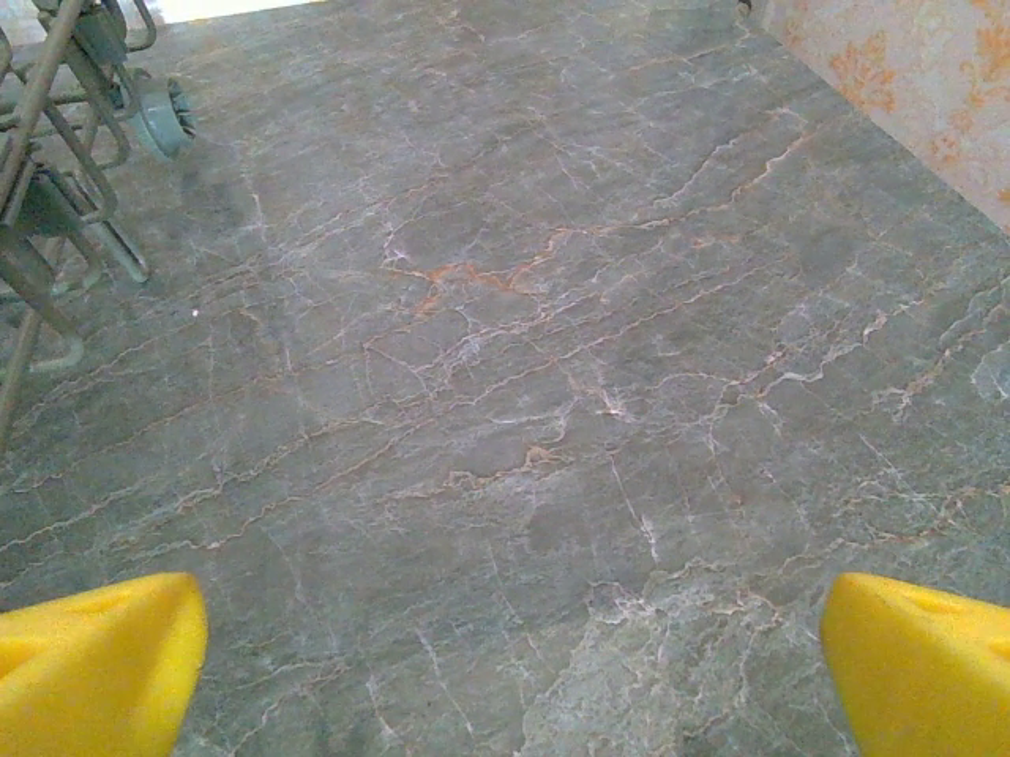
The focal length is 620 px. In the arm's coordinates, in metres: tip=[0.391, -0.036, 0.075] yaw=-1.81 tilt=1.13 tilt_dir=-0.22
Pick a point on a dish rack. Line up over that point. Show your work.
Dish rack: at (57, 201)
Going straight down, the gripper lands at: (528, 692)
Error right in the picture ~ -0.138 m
Error up in the picture ~ 0.126 m
Picture right, in the arm's axes = (cos(yaw), sin(yaw)) = (cos(-1.81), sin(-1.81)) = (-0.237, -0.972)
Picture up, in the arm's axes = (-sin(yaw), cos(yaw)) = (0.972, -0.237)
Move = error right * picture right + error up * picture up = -0.138 * (-0.237, -0.972) + 0.126 * (0.972, -0.237) = (0.155, 0.104) m
Target = tip + move = (0.391, -0.036) + (0.155, 0.104) = (0.546, 0.068) m
Length of the move = sqrt(0.155**2 + 0.104**2) = 0.187 m
Already lined up (within 0.02 m)? 0.187 >= 0.02, so no
